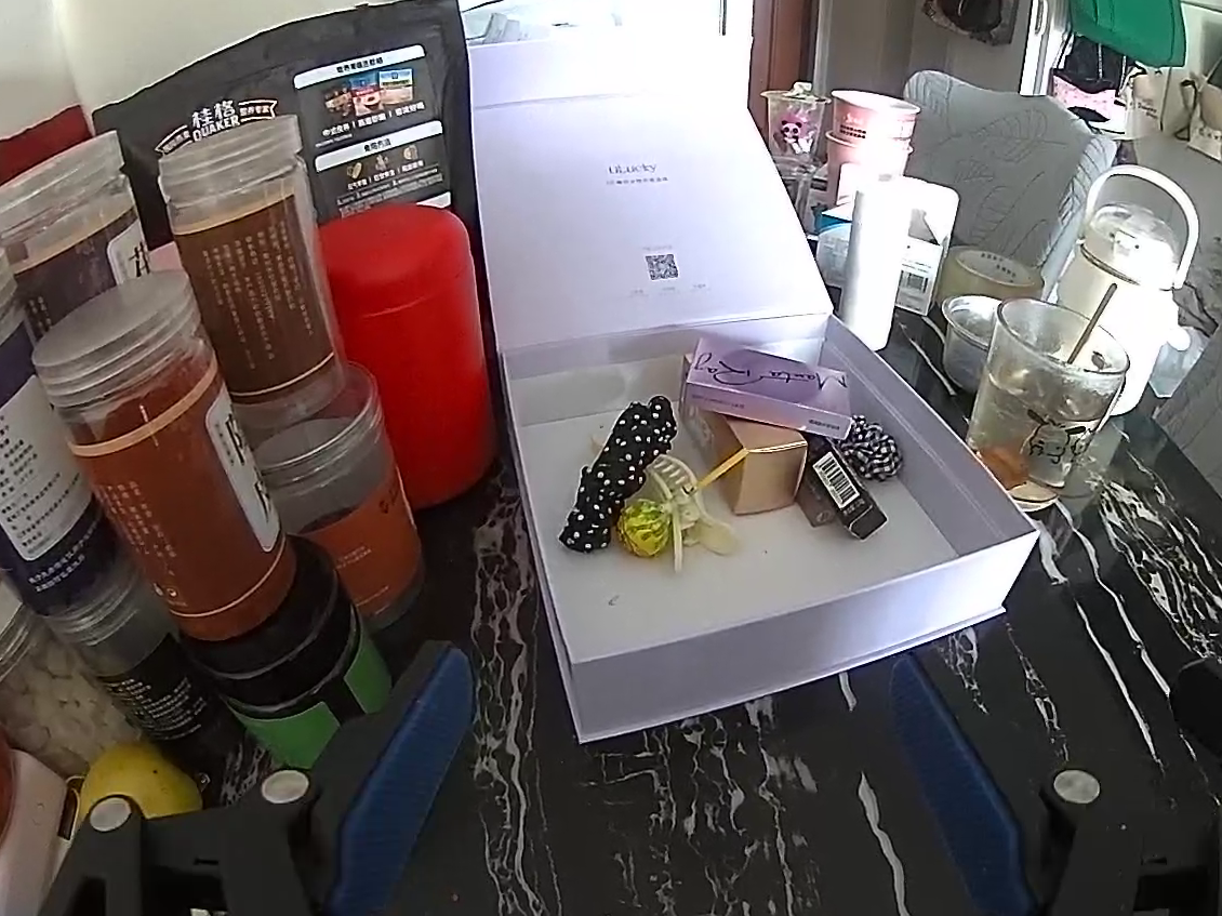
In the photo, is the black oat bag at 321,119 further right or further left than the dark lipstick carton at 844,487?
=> left
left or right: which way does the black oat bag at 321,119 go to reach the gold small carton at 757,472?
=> right
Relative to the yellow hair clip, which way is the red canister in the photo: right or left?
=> left
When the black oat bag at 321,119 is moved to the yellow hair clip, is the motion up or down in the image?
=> down
